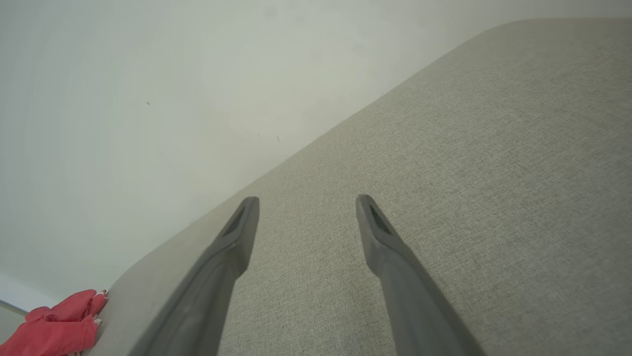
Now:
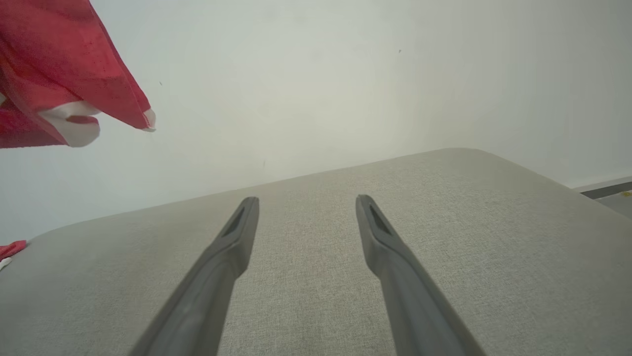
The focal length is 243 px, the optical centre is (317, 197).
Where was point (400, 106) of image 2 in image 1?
[399, 12]
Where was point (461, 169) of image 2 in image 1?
[502, 52]
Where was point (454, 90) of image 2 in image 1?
out of view
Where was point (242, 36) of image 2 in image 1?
[198, 15]
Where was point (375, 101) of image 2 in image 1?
[368, 18]
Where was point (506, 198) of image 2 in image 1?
[578, 63]
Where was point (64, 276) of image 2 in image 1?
[135, 316]
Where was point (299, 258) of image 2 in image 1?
[337, 231]
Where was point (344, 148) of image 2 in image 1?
[353, 90]
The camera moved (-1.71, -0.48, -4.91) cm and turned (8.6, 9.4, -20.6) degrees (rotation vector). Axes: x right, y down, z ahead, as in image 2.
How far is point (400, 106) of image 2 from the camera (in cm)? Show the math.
Match in image 1: (399, 12)
Lens distortion: small
With the camera's turn undone = (399, 12) rotated by (-8.6, -9.4, 20.6) degrees = (397, 99)
Shift in y = 99 − 106 = -7 px, too small to triangulate
Estimated depth ≈ 62.8 cm
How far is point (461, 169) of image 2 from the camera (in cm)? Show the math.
Match in image 1: (502, 52)
Lens distortion: small
With the camera's turn undone = (502, 52) rotated by (-8.6, -9.4, 20.6) degrees = (465, 164)
Shift in y = 164 − 169 = -5 px, too small to triangulate
Estimated depth ≈ 40.7 cm
